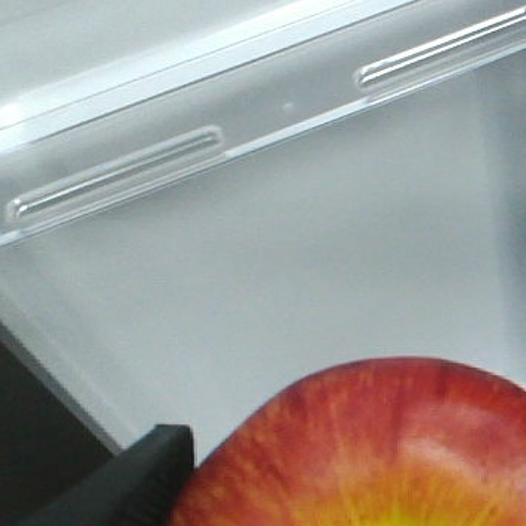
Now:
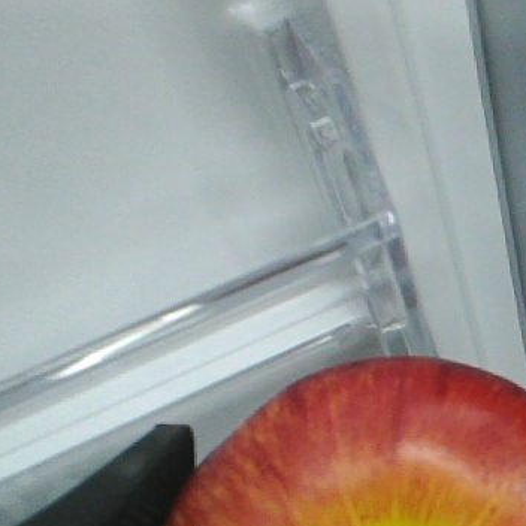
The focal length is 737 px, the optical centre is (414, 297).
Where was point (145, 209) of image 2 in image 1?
out of view
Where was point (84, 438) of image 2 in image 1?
[329, 29]
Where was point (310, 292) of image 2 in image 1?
out of view
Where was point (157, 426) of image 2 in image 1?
on the gripper
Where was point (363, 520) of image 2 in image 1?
moved
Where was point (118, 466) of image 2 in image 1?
on the gripper
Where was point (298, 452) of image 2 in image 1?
moved
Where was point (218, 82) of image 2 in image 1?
out of view
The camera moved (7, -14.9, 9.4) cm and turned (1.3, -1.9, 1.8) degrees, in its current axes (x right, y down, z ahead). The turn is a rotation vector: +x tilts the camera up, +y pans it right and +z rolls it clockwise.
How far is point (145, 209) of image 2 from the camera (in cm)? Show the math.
Same point in image 1: out of view, so can't triangulate
Depth by eye: about 21.6 cm
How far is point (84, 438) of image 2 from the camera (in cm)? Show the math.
Same point in image 1: (329, 29)
Lens distortion: small
Without the rotation = (329, 29) rotated by (-1.3, 1.9, -1.8) degrees = (346, 51)
Shift in y = 51 - 438 = -387 px
Pixels from centre = 51 - 297 = -246 px
Depth = (focal length * move down - pixels from centre * move ahead) / shift = (737 * (-14.9) - (-246) * 9.4) / (-387) = (-10981.3 - (-2312.4)) / (-387) = -8668.9 / (-387) = 22.4 cm
